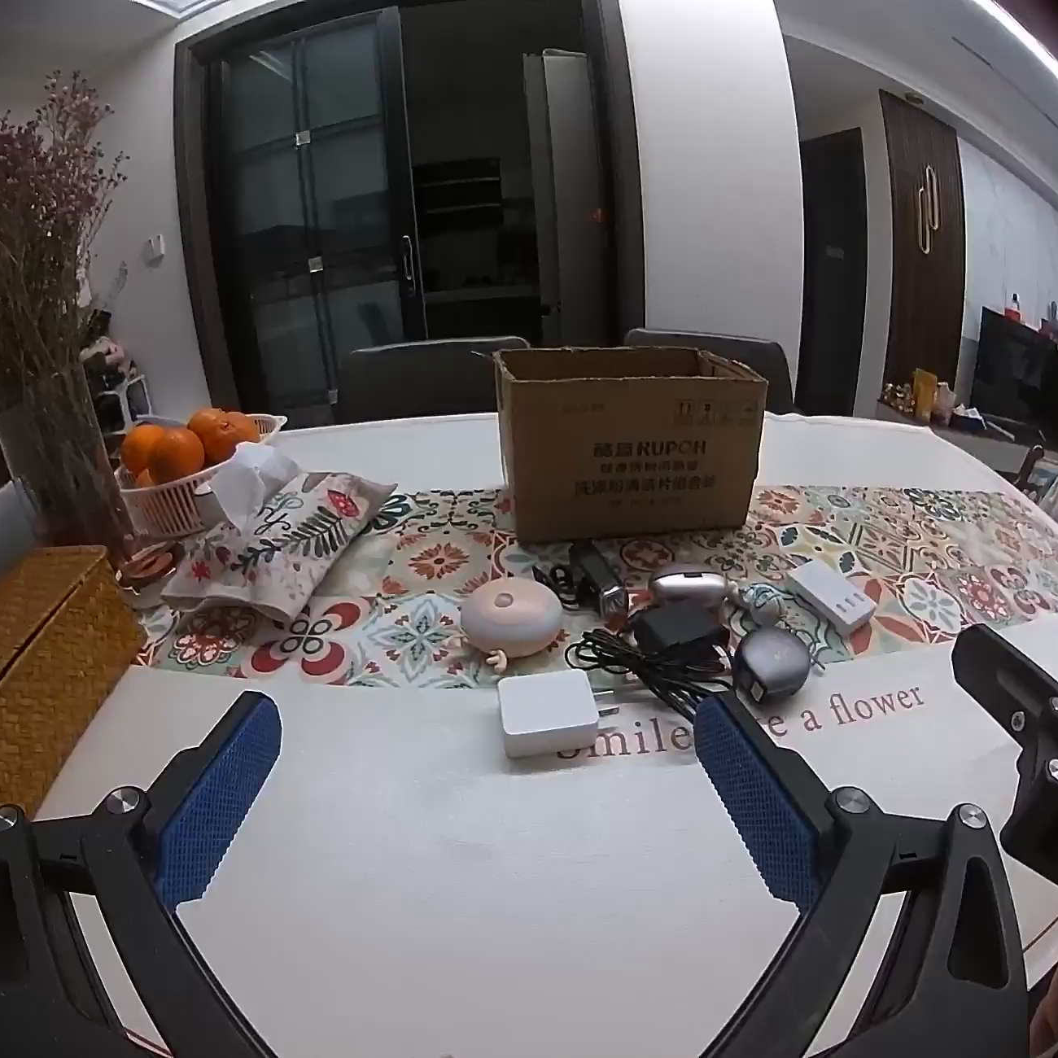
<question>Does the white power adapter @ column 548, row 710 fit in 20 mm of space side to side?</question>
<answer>no</answer>
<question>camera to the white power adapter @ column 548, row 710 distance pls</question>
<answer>26.9 cm</answer>
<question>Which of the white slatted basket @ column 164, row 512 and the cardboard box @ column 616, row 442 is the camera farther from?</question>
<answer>the white slatted basket</answer>
